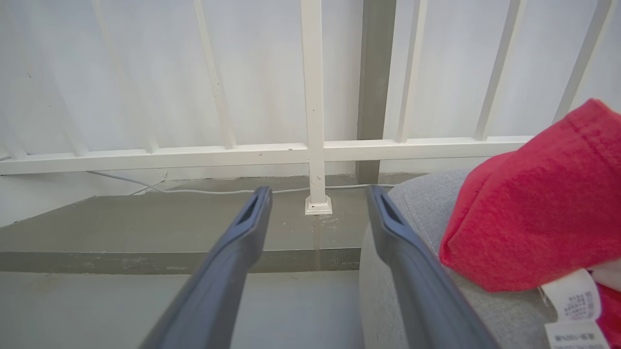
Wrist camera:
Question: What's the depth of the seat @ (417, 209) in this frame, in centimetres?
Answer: The seat @ (417, 209) sits about 25.0 centimetres away.

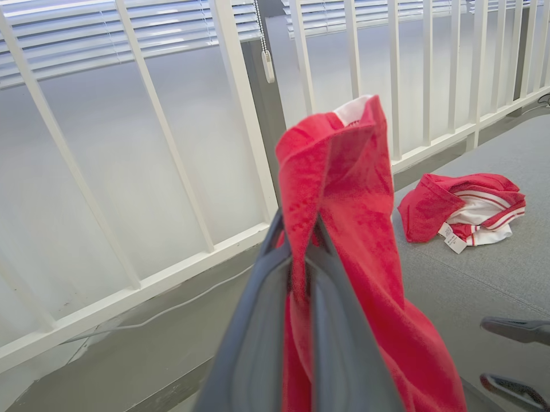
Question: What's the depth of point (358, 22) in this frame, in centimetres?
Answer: Point (358, 22) sits about 89.0 centimetres away.

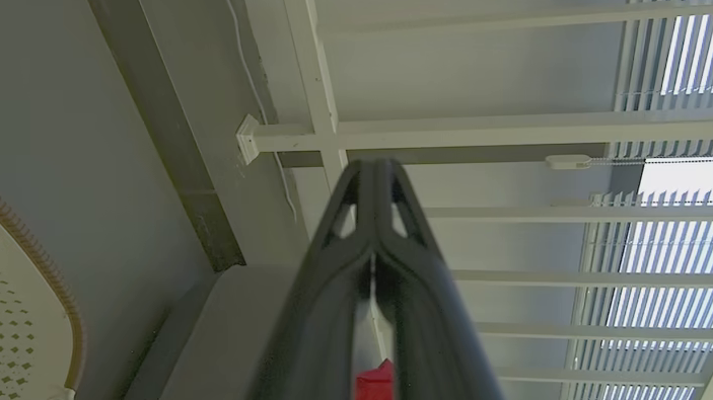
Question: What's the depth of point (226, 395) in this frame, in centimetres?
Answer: Point (226, 395) sits about 62.7 centimetres away.

